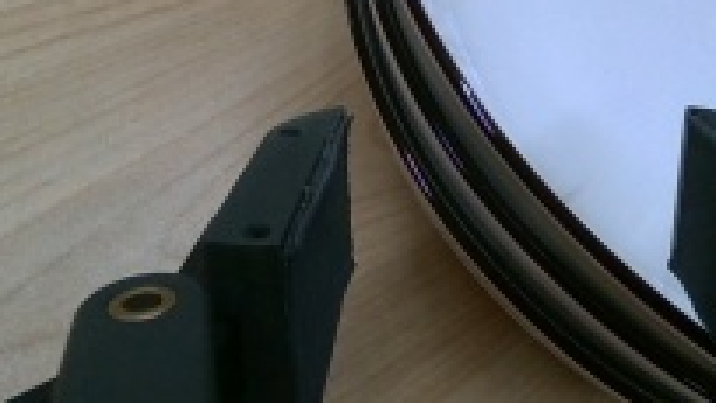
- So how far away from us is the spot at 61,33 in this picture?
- Around 146 mm
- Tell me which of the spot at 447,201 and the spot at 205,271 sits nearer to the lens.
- The spot at 205,271
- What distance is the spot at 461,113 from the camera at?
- Around 90 mm
